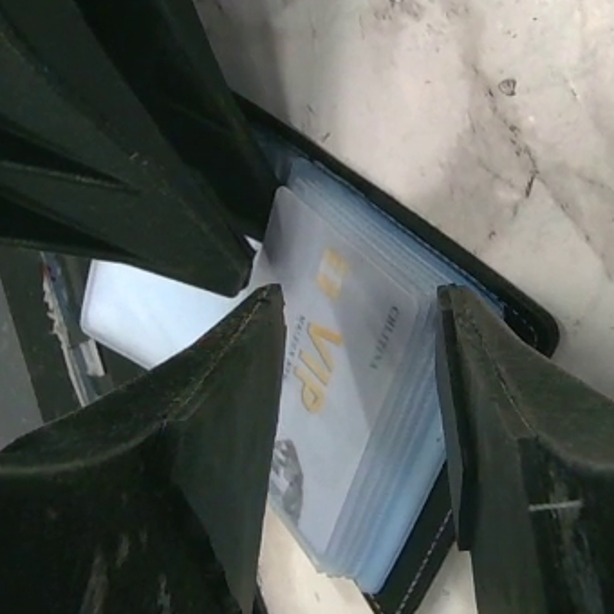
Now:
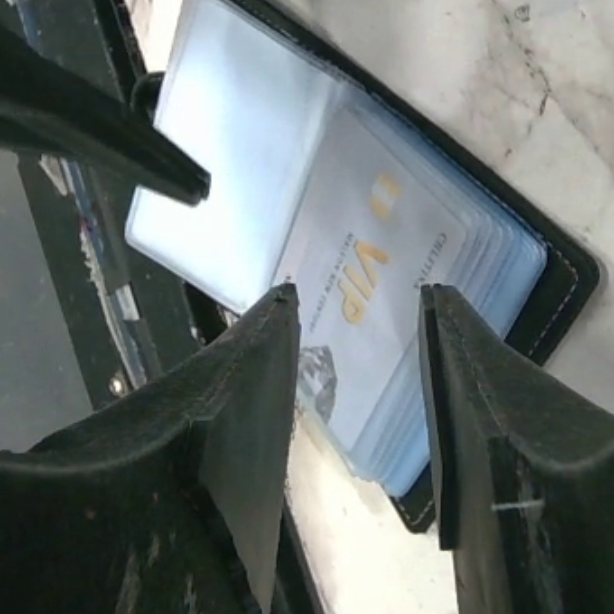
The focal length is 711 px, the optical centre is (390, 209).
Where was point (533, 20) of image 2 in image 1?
[519, 95]
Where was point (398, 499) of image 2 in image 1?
[372, 596]
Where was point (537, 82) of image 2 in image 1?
[523, 161]
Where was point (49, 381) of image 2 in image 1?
[12, 432]
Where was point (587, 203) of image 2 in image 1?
[578, 295]
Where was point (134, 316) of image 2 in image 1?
[99, 372]
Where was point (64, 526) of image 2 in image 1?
on the gripper
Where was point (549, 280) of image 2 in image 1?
hidden
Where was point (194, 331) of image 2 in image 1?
hidden
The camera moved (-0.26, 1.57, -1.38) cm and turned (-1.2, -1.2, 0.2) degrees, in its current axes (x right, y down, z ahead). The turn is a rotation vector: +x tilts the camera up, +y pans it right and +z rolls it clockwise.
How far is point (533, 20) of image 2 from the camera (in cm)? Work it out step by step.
In image 1: (519, 95)
Lens distortion: small
With the camera's turn undone = (519, 95) rotated by (1.2, 1.2, -0.2) degrees = (535, 79)
Shift in y = 79 - 20 = 59 px
Pixels from centre = 79 - 209 = -130 px
Depth = (focal length * move down - pixels from centre * move ahead) / shift = (711 * 1.57 - (-130) * (-1.38)) / 59 = (1116.27 - 179.4) / 59 = 936.87 / 59 = 15.9 cm
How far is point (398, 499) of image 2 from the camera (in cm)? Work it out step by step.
In image 1: (372, 596)
Lens distortion: small
With the camera's turn undone = (372, 596) rotated by (1.2, 1.2, -0.2) degrees = (388, 577)
Shift in y = 577 - 499 = 78 px
Pixels from centre = 577 - 209 = 368 px
Depth = (focal length * move down - pixels from centre * move ahead) / shift = (711 * 1.57 - 368 * (-1.38)) / 78 = (1116.27 - (-507.84)) / 78 = 1624.11 / 78 = 20.8 cm
